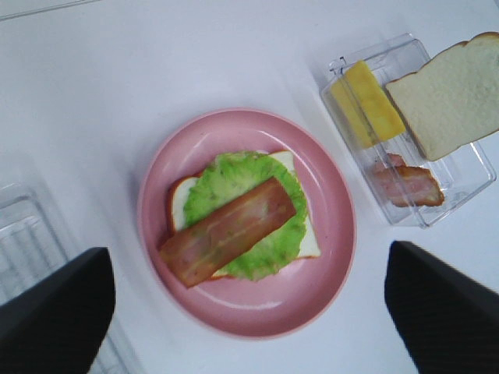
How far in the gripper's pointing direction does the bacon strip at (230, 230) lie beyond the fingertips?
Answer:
It's 18.8 cm.
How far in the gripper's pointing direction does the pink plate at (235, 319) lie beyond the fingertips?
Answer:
It's 16.6 cm.
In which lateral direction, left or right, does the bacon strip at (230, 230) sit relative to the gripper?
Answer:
I'd say left.
